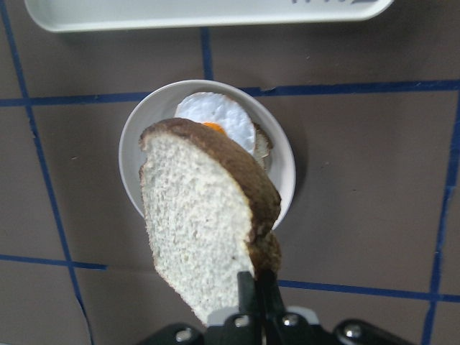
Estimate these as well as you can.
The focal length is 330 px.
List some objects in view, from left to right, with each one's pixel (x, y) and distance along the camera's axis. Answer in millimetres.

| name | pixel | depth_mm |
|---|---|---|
| white bowl | [162, 103] | 357 |
| fried egg | [217, 111] | 339 |

